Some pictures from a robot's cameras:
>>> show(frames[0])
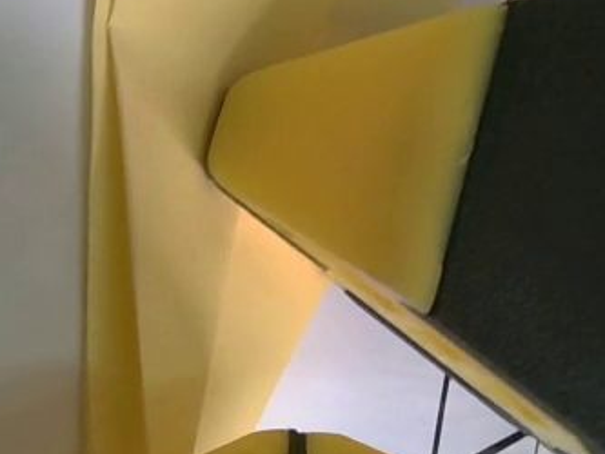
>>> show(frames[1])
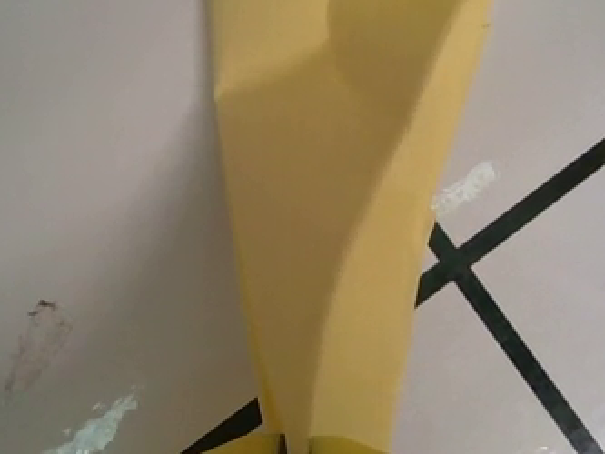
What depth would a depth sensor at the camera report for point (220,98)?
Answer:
~0.124m
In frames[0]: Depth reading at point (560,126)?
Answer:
~0.075m
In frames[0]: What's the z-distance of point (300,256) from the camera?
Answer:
~0.124m
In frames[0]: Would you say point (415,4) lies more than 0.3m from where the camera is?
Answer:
no
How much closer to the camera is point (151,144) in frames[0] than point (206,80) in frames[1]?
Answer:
0.035m
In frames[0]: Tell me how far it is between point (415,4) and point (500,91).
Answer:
~0.073m
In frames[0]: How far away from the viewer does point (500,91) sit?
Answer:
~0.077m
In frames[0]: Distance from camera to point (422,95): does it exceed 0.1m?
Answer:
no
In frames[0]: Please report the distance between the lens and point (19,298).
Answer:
~0.080m
